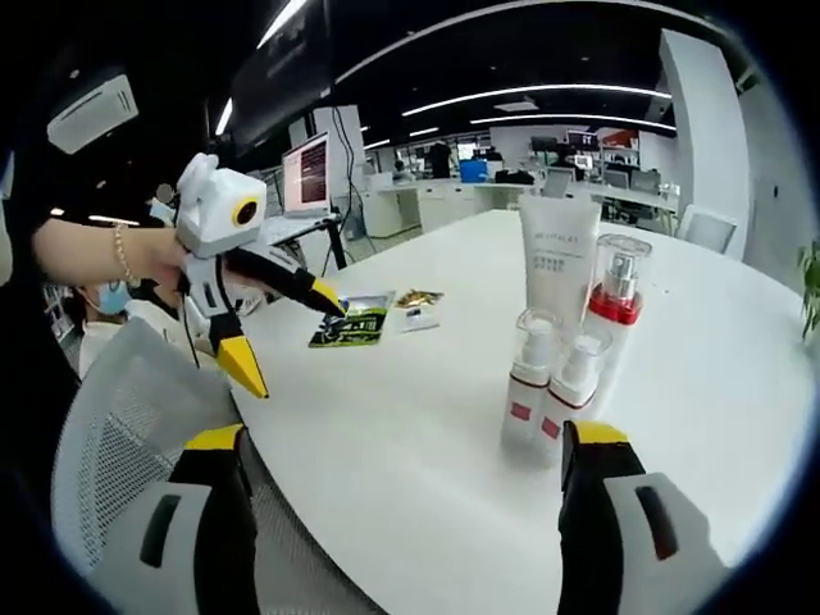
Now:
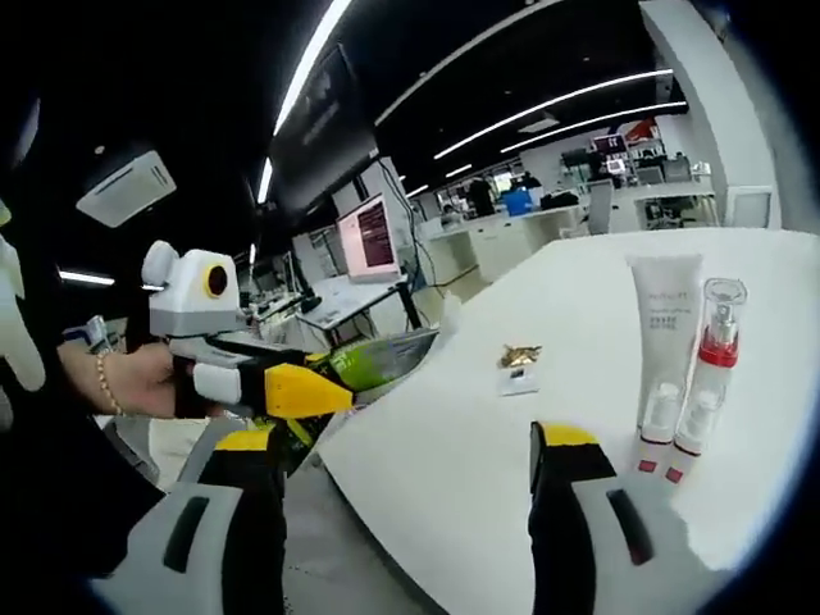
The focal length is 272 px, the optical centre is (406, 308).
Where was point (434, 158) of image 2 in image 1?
[402, 115]
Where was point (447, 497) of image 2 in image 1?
[324, 415]
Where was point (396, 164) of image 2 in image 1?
[361, 114]
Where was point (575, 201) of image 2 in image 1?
[531, 182]
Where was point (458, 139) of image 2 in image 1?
[430, 101]
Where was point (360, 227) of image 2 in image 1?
[302, 164]
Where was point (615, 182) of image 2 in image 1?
[577, 174]
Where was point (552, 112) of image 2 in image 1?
[534, 97]
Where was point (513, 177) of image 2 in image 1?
[477, 148]
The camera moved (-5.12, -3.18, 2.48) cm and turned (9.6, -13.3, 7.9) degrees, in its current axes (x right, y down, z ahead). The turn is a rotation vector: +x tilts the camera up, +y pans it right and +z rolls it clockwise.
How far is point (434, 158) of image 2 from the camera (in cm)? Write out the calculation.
Match in image 1: (402, 115)
Lens distortion: too large to triangulate
Estimated depth ~ 492.0 cm
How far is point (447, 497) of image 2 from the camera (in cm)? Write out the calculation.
Match in image 1: (324, 415)
Lens distortion: too large to triangulate
Estimated depth ~ 23.1 cm
